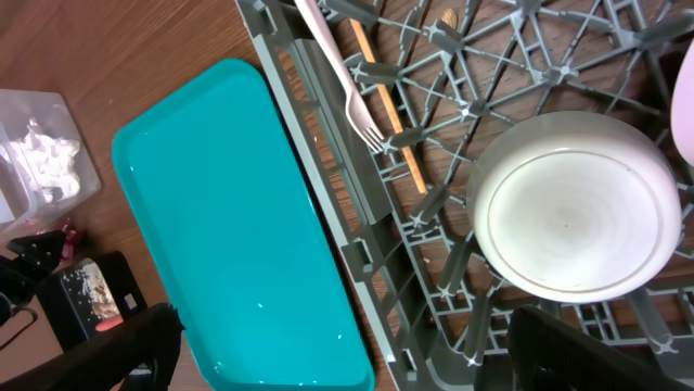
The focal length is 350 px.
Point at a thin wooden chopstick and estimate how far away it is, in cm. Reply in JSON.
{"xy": [358, 27], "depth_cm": 27.8}
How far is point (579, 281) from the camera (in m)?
0.194
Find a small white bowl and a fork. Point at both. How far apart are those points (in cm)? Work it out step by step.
Small white bowl: pixel (575, 210), depth: about 18.7 cm
Fork: pixel (358, 114), depth: about 30.3 cm
Gap across the image: about 13.6 cm
Depth gap = 30.3 - 18.7 = 11.6 cm
Straight-line distance = sqrt(gap across the image^2 + depth gap^2) = sqrt(13.6^2 + 11.6^2) = 17.9 cm
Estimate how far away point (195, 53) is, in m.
0.404
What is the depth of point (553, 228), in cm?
19.4
